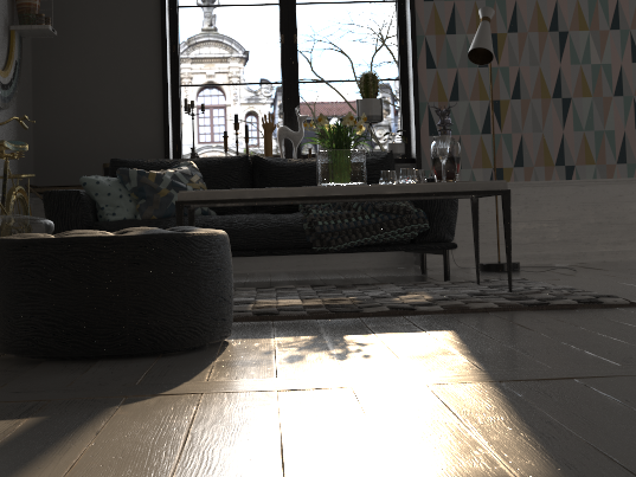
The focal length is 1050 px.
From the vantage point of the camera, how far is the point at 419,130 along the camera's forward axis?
7495mm

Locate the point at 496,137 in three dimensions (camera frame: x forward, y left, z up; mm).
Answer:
(7547, -1290, 729)

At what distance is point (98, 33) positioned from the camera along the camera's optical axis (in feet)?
24.3

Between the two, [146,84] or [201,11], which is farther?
[201,11]

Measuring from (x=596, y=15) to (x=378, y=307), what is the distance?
4437 mm

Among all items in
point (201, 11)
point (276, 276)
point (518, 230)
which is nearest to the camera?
point (276, 276)

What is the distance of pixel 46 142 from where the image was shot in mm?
7390

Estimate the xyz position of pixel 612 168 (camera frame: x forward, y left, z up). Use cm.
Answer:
(759, -213, 51)

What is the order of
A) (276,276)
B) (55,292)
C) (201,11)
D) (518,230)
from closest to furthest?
1. (55,292)
2. (276,276)
3. (518,230)
4. (201,11)

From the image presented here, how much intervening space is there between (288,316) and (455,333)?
2.74 ft

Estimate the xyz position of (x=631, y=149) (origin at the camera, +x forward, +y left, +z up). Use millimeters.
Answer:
(7598, -2274, 647)

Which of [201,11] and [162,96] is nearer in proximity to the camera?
[162,96]

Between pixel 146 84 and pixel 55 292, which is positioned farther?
pixel 146 84

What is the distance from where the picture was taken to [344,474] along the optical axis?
149 centimetres

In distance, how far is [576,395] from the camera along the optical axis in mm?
2056

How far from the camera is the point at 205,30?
38.2 m

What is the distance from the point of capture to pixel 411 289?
5053 millimetres

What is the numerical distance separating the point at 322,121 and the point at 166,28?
9.76ft

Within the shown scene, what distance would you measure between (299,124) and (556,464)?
20.3ft

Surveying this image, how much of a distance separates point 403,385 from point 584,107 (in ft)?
18.9

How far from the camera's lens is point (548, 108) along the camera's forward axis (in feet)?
24.8

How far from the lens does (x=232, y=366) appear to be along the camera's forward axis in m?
2.65

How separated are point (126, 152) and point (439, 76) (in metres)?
2.32
